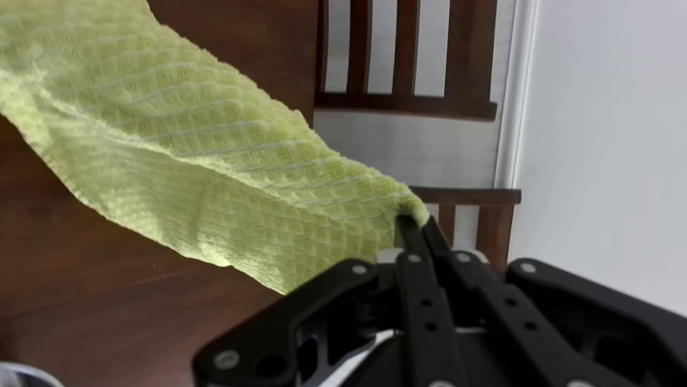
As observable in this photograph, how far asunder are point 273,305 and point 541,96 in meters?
0.781

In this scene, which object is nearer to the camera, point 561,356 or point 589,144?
point 561,356

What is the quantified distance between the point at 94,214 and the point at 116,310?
0.357 ft

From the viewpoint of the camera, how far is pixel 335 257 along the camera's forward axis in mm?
182

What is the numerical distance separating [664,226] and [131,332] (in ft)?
2.691

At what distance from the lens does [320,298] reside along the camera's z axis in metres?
0.105

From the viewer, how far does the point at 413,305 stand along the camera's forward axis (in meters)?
0.096

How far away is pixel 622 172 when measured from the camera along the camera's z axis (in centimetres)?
69.3

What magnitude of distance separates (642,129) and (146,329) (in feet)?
2.638

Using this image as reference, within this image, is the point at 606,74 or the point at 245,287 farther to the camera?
the point at 606,74

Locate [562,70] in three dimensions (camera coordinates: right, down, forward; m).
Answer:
(0.395, -0.229, 0.720)

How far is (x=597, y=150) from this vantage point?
0.708 meters

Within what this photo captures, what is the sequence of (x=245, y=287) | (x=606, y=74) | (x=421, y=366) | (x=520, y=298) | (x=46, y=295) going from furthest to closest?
(x=606, y=74), (x=245, y=287), (x=46, y=295), (x=520, y=298), (x=421, y=366)

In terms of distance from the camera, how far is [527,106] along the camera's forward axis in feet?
2.489

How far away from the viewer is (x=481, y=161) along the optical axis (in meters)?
0.821

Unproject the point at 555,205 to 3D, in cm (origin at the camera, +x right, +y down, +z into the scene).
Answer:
(40.4, 1.8, 76.1)

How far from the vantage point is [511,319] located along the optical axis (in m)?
0.090

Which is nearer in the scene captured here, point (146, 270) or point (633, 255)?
point (146, 270)

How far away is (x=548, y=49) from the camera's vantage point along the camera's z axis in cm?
72.7

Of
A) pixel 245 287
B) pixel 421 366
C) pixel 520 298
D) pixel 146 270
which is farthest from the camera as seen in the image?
pixel 245 287

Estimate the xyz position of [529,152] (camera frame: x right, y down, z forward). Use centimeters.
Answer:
(35.9, -8.5, 77.1)

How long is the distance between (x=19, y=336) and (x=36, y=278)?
52 mm

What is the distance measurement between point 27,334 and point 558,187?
0.812 m
